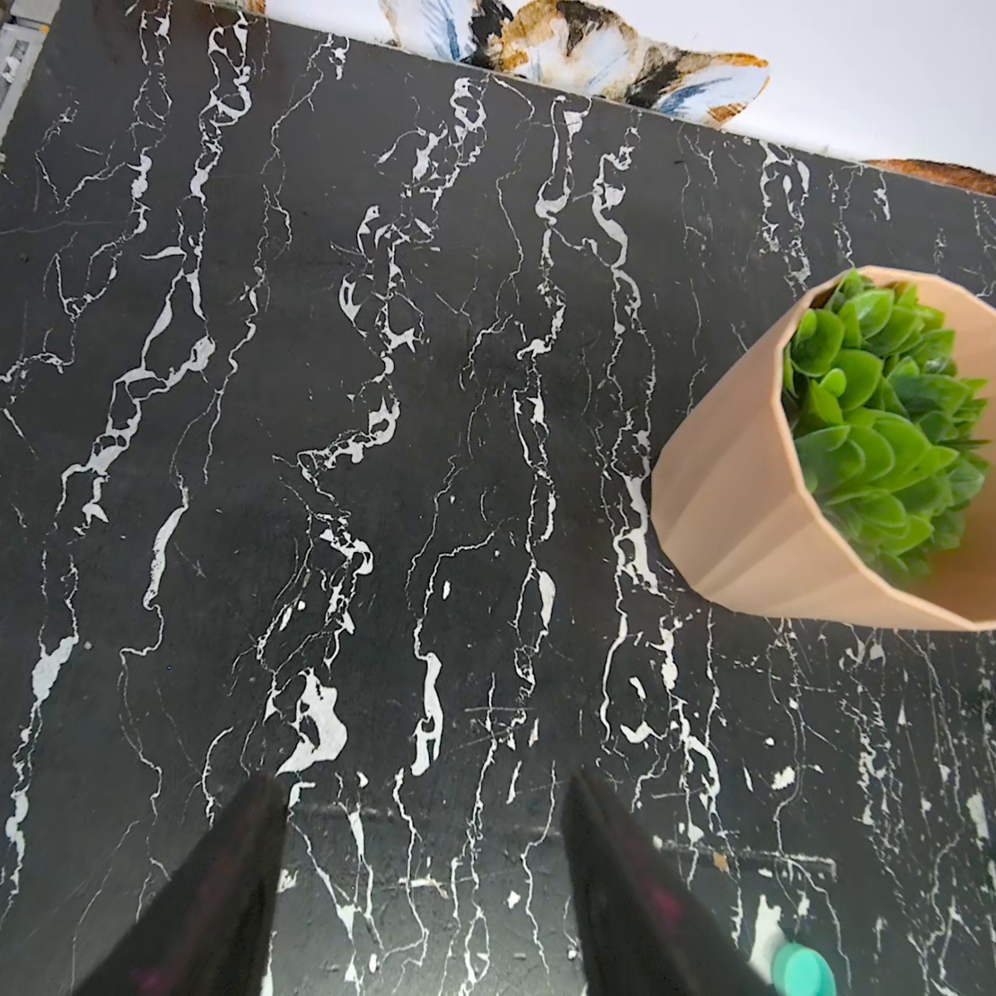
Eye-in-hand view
(1) How far do I need to slide sideways to line up with the potted plant at x=782, y=548? No need to be exact. Say it as you would aloud.
Solution: One hundred thirty-two millimetres right
(2) Say whether the green plant at x=881, y=409 is less than 300 millimetres from the pincer tips. Yes or no?
Solution: Yes
(3) How much more must the gripper move forward for its fingers to be level with the potted plant at x=782, y=548? No need to be exact. Say it as you would aloud.
Solution: One hundred fifteen millimetres
